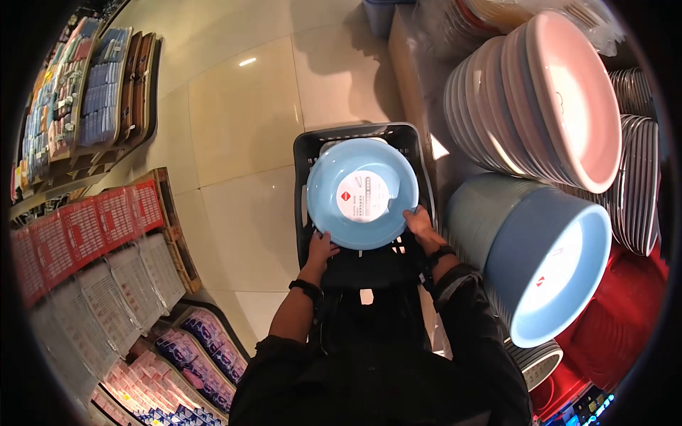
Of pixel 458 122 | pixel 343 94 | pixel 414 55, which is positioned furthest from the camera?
pixel 343 94

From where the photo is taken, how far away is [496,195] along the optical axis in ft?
1.375

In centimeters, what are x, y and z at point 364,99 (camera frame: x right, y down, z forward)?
(11.7, -56.8, 101.3)

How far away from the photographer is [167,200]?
3.990ft

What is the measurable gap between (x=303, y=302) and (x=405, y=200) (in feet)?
1.478

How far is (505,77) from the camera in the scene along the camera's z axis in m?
0.237

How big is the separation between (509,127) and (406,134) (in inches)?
15.57

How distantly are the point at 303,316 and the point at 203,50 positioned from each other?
1688mm

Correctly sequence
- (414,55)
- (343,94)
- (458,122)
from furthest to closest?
(343,94), (414,55), (458,122)

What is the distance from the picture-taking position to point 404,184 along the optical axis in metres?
0.682

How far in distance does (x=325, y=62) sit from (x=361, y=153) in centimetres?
66.9

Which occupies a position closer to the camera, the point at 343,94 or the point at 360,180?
the point at 360,180

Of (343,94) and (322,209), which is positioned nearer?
(322,209)

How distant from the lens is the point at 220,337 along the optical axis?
1.323 metres

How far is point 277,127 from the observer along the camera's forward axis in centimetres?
107.3

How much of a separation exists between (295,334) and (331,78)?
1.112 metres

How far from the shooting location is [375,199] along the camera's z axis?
2.314 feet

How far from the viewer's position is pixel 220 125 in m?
1.086

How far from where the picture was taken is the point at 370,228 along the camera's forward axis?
2.252 ft

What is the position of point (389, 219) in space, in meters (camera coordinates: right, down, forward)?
(0.156, 0.030, 0.702)

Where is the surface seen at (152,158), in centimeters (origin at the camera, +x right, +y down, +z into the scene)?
(-143.1, -39.2, 115.1)

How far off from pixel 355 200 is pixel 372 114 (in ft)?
1.833
